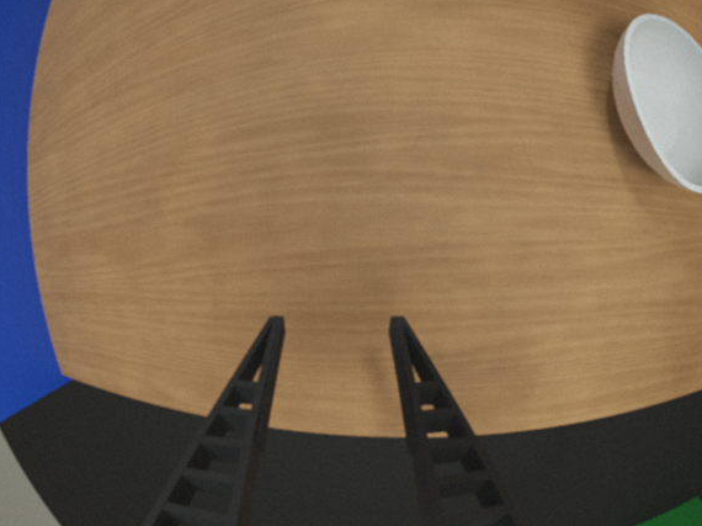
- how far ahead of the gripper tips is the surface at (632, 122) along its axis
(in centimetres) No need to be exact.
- 5 centimeters
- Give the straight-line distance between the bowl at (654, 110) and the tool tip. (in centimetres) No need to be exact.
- 23 centimeters
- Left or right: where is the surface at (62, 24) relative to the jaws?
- Left
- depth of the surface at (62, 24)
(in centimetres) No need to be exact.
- 18 centimeters
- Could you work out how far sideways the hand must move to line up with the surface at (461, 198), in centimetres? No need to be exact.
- Right 6 centimeters
